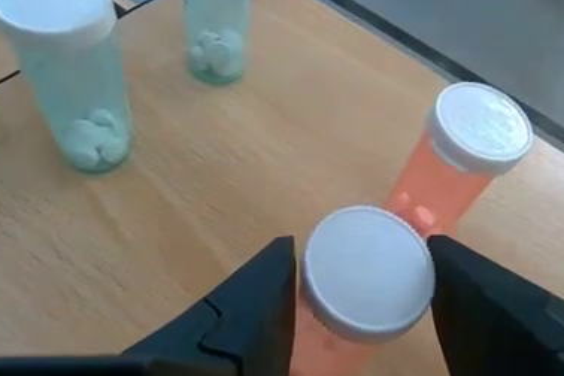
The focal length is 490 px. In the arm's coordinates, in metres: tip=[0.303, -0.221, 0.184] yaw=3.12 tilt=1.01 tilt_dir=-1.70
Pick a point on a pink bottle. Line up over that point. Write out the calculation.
Pink bottle: at (357, 282)
Spot straight below the gripper: (369, 254)
Offset right in the image ≈ -0.006 m
Offset up in the image ≈ -0.013 m
Image right, in the arm's axes = (cos(yaw), sin(yaw)) = (cos(3.12), sin(3.12)) = (-1.000, 0.022)
Image up, in the arm's axes = (-sin(yaw), cos(yaw)) = (-0.022, -1.000)
Move = offset right · image right + offset up · image up = -0.006 · (-1.000, 0.022) + (-0.013) · (-0.022, -1.000) = (0.006, 0.013) m
New position = tip + move = (0.303, -0.221) + (0.006, 0.013) = (0.309, -0.208) m
Length of the move = √(0.006² + 0.013²) = 0.014 m
Lined up before moving (within 0.02 m)? 0.014 < 0.02, so yes
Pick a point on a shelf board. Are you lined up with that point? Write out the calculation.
Shelf board: at (179, 246)
Spot straight below the gripper: (369, 254)
Offset right in the image ≈ -0.048 m
Offset up in the image ≈ 0.022 m
Image right, in the arm's axes = (cos(yaw), sin(yaw)) = (cos(3.12), sin(3.12)) = (-1.000, 0.022)
Image up, in the arm's axes = (-sin(yaw), cos(yaw)) = (-0.022, -1.000)
Move = offset right · image right + offset up · image up = -0.048 · (-1.000, 0.022) + 0.022 · (-0.022, -1.000) = (0.048, -0.023) m
New position = tip + move = (0.303, -0.221) + (0.048, -0.023) = (0.351, -0.244) m
Length of the move = √(0.048² + (-0.023)²) = 0.053 m
Lined up (within 0.02 m)? 0.053 ≥ 0.02, so no
